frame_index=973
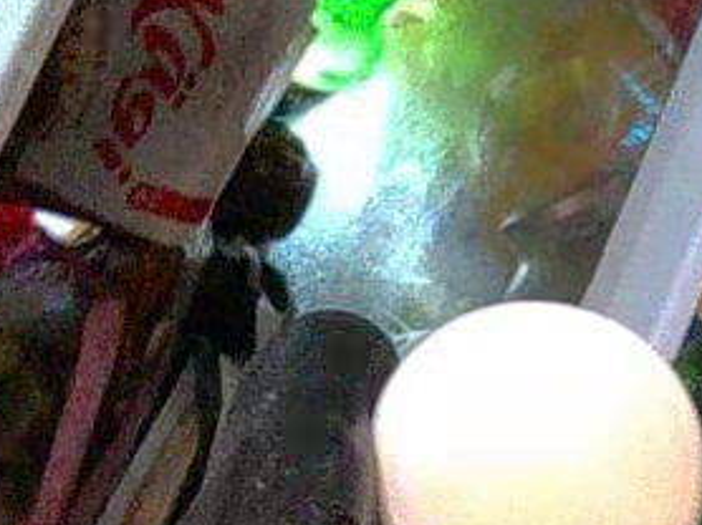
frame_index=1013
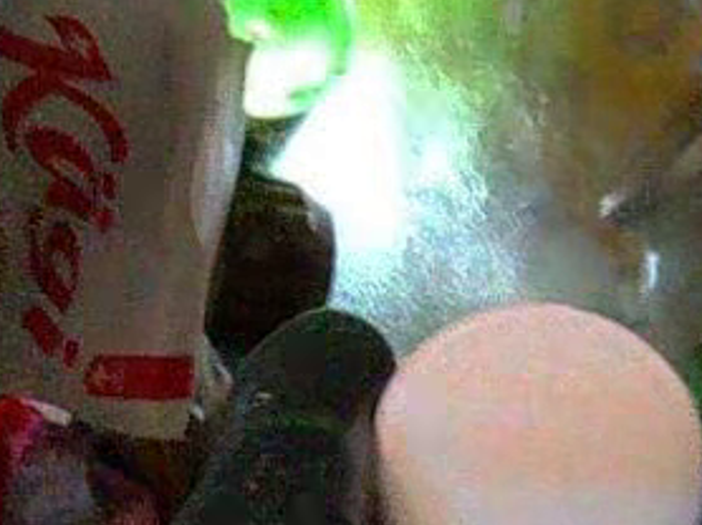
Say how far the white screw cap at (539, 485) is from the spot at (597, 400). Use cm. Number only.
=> 0.8
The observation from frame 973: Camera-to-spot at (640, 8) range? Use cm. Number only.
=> 43.1
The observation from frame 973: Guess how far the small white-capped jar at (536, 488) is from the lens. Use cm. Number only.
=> 7.9
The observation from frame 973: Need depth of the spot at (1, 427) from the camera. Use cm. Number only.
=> 49.9
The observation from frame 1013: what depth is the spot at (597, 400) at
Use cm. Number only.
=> 8.2
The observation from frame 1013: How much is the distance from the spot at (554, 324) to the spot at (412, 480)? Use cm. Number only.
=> 1.8
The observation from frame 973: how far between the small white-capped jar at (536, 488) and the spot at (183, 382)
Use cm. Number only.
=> 41.4
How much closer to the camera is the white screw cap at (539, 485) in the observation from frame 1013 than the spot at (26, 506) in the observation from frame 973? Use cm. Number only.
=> 39.6
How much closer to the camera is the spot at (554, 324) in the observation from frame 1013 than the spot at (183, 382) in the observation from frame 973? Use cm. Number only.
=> 39.6
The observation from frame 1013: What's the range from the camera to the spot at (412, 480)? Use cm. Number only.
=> 8.1
